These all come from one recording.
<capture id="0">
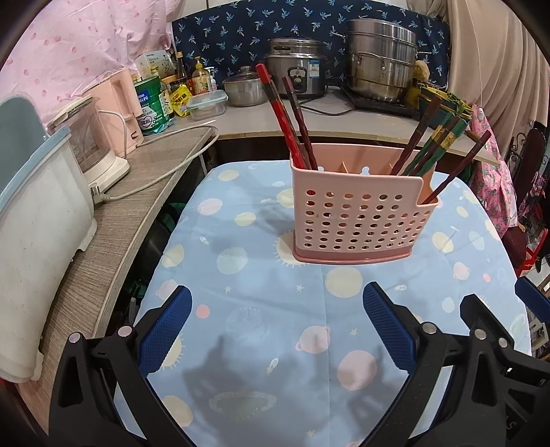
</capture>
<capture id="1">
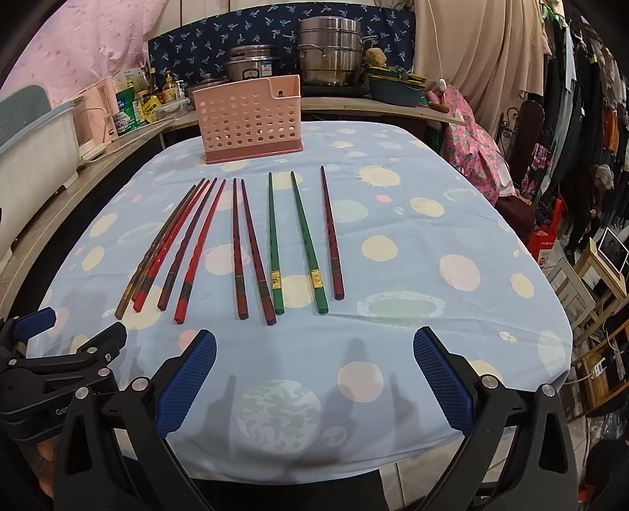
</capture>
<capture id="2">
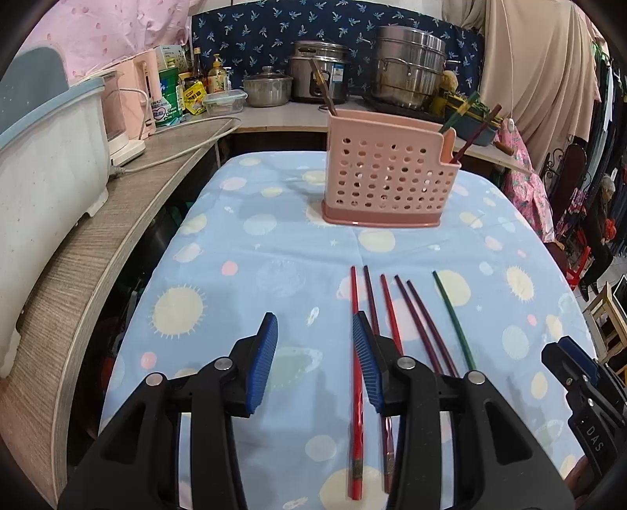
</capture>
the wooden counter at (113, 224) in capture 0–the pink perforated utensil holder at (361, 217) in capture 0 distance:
14.7 inches
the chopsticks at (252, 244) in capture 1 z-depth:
9.1 inches
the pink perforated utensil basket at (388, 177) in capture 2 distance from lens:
11.0 inches
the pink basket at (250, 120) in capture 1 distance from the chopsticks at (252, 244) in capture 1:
10.1 inches
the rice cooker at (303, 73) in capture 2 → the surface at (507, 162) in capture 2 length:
32.0 inches
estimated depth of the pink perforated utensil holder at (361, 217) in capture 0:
8.7 inches
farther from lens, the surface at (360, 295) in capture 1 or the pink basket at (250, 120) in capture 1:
The pink basket at (250, 120) in capture 1
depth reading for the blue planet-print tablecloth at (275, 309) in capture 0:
9.6 inches
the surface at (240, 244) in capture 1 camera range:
9.3 inches
